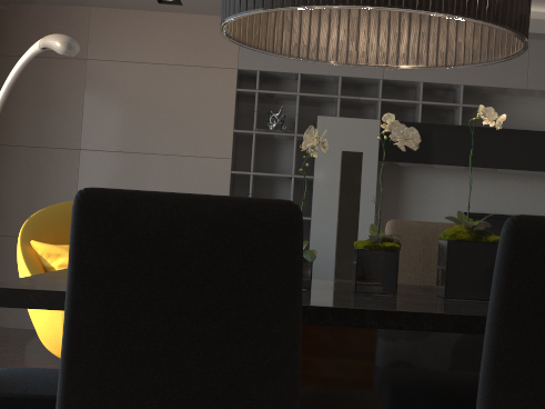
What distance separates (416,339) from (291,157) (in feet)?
18.0

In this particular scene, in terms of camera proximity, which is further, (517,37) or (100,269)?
(517,37)

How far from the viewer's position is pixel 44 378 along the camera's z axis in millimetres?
2571

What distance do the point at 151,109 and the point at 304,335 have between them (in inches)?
209

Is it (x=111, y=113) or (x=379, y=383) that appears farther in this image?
(x=111, y=113)

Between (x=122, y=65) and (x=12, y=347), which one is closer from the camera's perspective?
(x=12, y=347)

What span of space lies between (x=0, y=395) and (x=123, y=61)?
217 inches

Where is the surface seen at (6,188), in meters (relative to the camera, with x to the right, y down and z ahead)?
(-2.05, -0.13, 7.68)

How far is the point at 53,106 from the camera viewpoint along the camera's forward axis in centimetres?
764

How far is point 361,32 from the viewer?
2.46 meters

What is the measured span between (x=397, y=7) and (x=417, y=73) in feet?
18.1

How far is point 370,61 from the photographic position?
2879 millimetres

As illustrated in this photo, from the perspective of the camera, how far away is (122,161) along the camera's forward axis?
7.58 m

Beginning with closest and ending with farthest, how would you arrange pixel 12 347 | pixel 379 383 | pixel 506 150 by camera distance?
pixel 379 383 → pixel 12 347 → pixel 506 150

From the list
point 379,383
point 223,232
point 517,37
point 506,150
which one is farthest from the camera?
point 506,150

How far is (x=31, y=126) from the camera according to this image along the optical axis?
7663 mm

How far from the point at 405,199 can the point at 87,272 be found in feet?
21.2

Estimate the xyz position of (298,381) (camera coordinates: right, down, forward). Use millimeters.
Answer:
(43, 295, 1635)

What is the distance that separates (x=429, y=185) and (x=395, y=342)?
5560 mm

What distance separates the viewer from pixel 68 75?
7626 millimetres

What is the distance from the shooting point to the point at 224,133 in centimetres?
757

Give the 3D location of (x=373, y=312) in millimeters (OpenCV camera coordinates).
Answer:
(210, 224, 2020)

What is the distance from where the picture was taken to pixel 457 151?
755 cm
